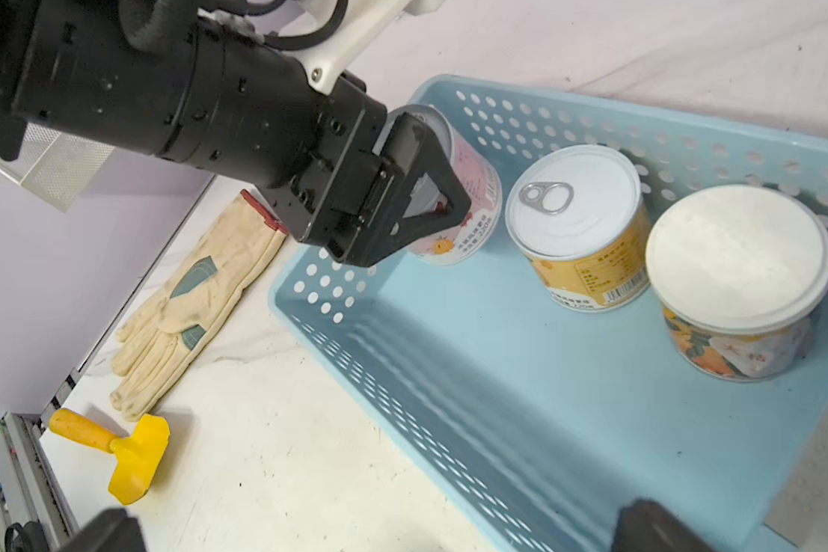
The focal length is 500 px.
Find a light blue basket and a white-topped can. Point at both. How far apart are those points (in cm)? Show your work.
Light blue basket: pixel (549, 408), depth: about 30.0 cm
White-topped can: pixel (738, 249), depth: about 21.7 cm
Gap in the image plane: about 10.4 cm
Depth gap = 30.0 - 21.7 = 8.3 cm
Straight-line distance = sqrt(gap in the image plane^2 + depth gap^2) = sqrt(10.4^2 + 8.3^2) = 13.3 cm
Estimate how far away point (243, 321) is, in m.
0.503
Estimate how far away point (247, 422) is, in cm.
43.1
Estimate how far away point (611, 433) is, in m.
0.275
